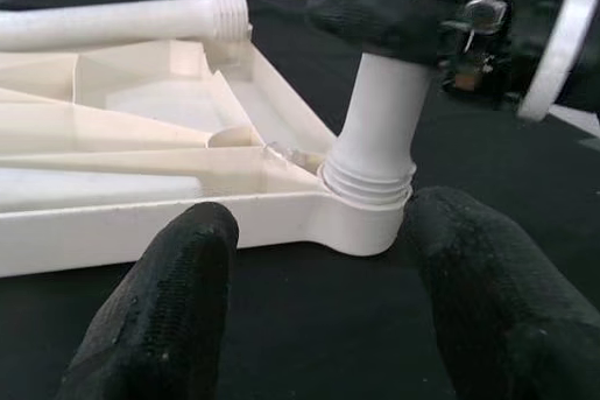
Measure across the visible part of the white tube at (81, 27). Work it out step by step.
Physical size: about 3.6 cm
Edge pixels: (80, 7), (82, 46)
Size in pixels = sqrt((82 - 80)^2 + (46 - 7)^2) = 39 px
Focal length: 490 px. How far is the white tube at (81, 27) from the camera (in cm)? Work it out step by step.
Distance = focal length * physical size / size in pixels = 490 * 3.6 / 39 = 45.2 cm
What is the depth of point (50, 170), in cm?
25.1
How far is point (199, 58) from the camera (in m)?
0.459
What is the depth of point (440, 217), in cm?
8.3
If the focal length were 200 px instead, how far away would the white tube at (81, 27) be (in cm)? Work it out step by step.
Distance = focal length * physical size / size in pixels = 200 * 3.6 / 39 = 18.5 cm
